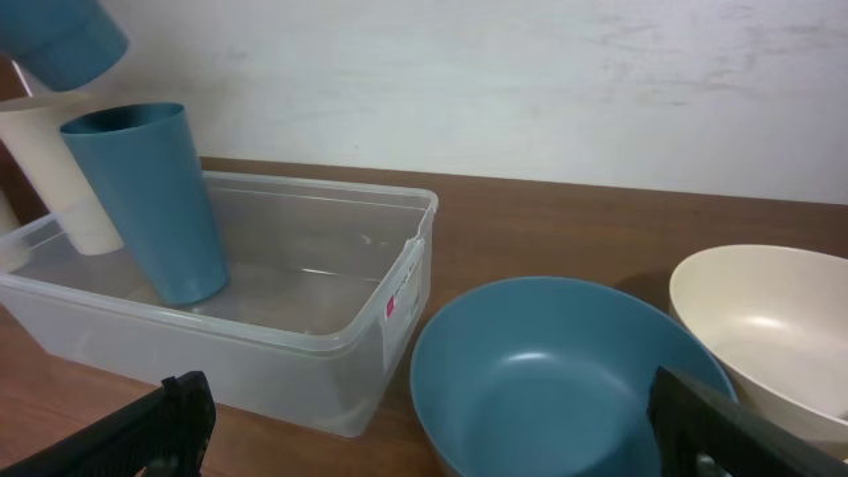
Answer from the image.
Suppose the image is cut in two down the middle and only the left piece is saved. Is the blue cup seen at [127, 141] in the saved piece?
a. yes
b. no

a. yes

Moving sideways, through which edge could the blue cup leave the frame after the shorter trip: right or left?
a. left
b. right

a. left

